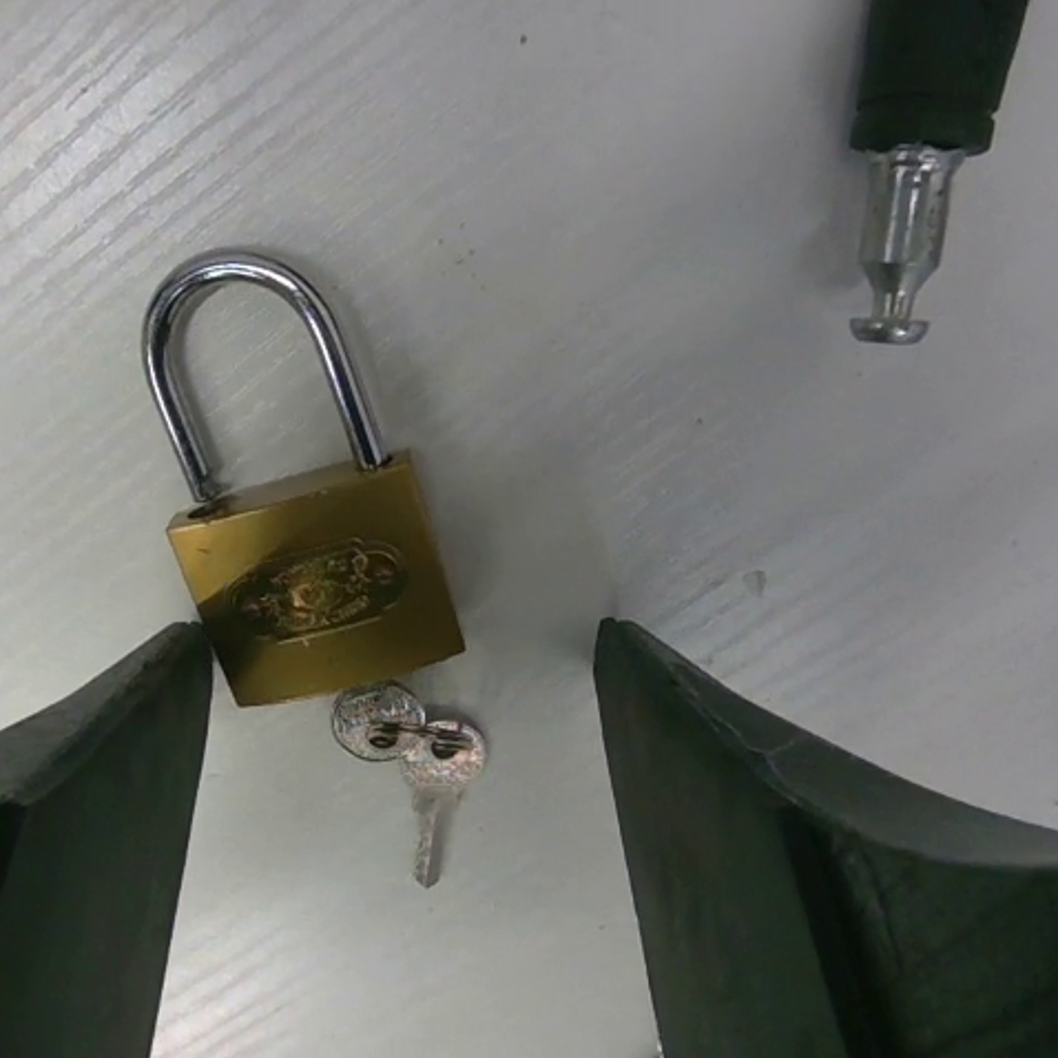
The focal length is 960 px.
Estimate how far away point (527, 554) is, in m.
0.147
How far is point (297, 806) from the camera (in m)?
0.165
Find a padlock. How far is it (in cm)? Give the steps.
Pixel: (304, 550)
Edges: (218, 253), (346, 686)
Size in the image = √((346 − 218)² + (686 − 253)²) = 452 px
True size ≈ 6.5 cm
Distance from the camera = focal length × true size ÷ size in the image = 960 × 6.5 ÷ 452 = 13.8 cm
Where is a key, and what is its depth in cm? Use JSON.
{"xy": [448, 755], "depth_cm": 15.9}
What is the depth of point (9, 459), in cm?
14.4
